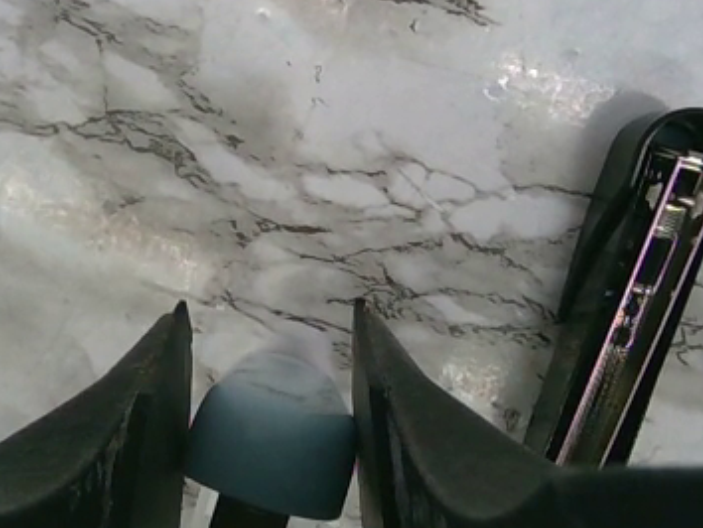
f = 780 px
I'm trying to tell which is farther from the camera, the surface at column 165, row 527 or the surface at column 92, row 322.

That would be the surface at column 92, row 322.

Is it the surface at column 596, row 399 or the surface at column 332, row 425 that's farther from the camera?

It's the surface at column 596, row 399.

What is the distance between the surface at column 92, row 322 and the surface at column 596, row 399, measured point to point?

14.8cm or so.

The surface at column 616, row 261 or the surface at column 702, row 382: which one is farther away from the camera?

I think the surface at column 702, row 382.

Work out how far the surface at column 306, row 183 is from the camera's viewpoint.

Maybe 22.5cm.

